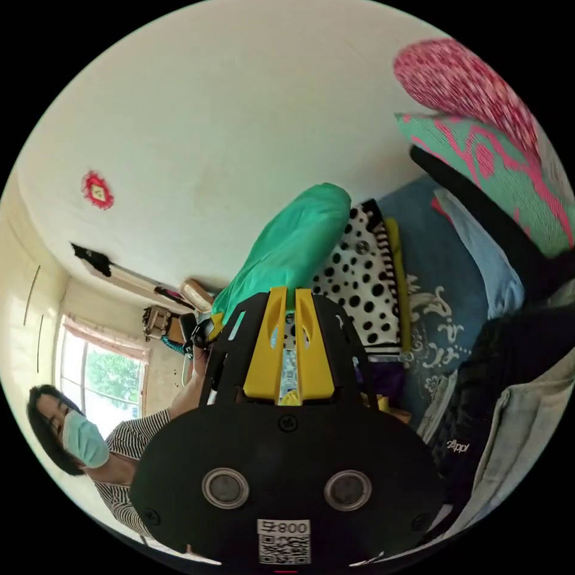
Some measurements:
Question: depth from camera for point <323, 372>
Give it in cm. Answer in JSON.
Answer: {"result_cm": 6.6}

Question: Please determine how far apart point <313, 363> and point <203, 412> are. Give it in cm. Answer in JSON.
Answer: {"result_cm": 4.9}

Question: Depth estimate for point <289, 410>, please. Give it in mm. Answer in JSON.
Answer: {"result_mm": 47}

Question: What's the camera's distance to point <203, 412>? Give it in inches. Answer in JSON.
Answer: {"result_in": 1.7}

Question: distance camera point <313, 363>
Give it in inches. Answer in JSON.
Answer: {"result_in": 2.7}

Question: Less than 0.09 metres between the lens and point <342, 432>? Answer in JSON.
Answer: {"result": true}

